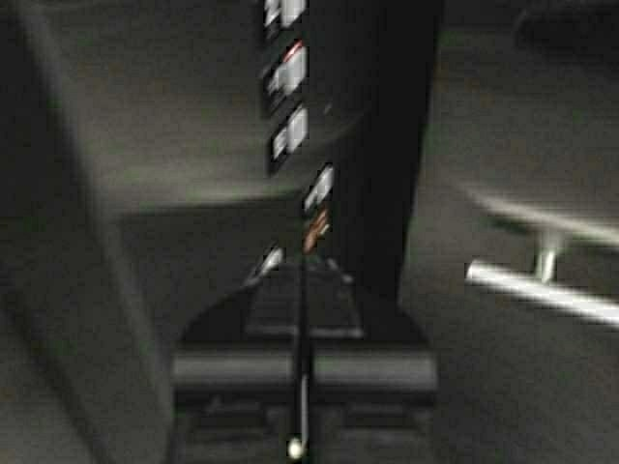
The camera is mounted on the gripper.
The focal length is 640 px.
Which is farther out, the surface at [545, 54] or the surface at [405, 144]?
the surface at [405, 144]
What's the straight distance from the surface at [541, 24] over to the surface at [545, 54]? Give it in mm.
21 mm
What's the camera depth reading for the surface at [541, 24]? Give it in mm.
434 mm
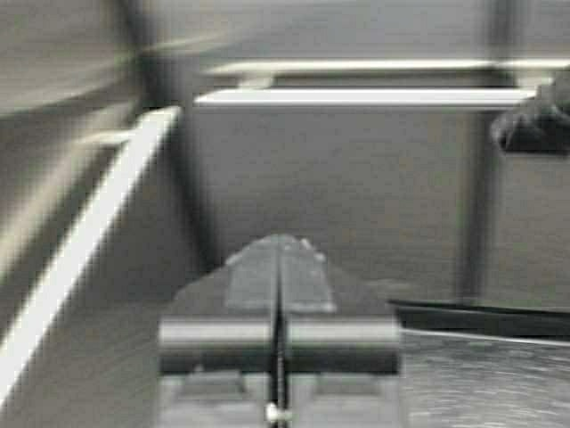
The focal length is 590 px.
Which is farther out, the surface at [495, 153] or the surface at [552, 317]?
the surface at [552, 317]
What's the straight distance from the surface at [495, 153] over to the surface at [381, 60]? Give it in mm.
214 mm
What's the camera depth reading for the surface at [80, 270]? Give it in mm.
589 mm
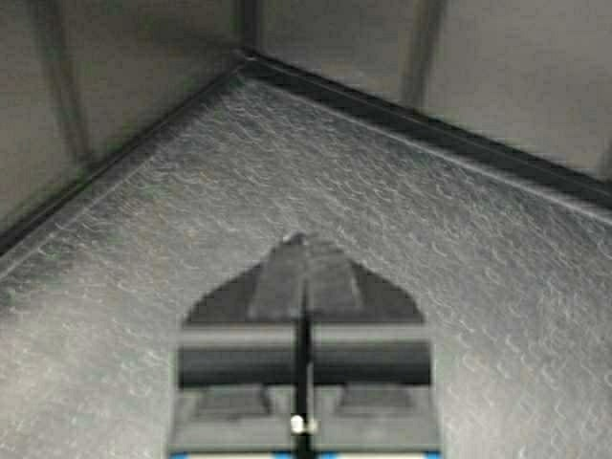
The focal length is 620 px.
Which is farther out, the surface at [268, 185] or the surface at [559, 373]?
the surface at [268, 185]
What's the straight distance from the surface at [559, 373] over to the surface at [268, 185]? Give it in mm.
716 mm
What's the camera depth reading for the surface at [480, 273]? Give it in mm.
1235 mm
